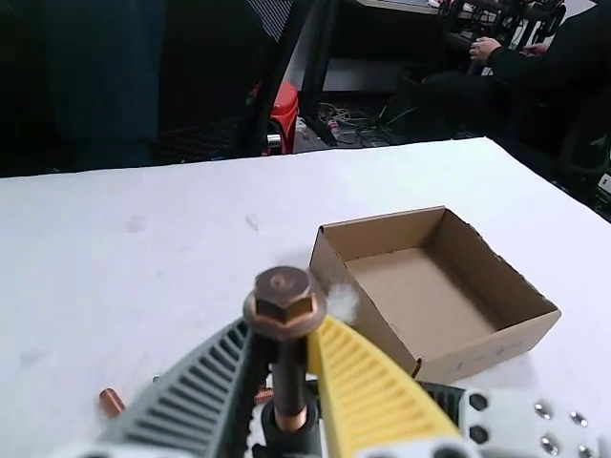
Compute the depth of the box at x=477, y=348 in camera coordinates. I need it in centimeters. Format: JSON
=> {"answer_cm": 34.4}
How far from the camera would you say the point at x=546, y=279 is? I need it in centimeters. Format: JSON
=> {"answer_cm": 52.7}
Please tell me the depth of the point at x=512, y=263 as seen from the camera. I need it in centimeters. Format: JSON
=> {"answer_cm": 54.1}
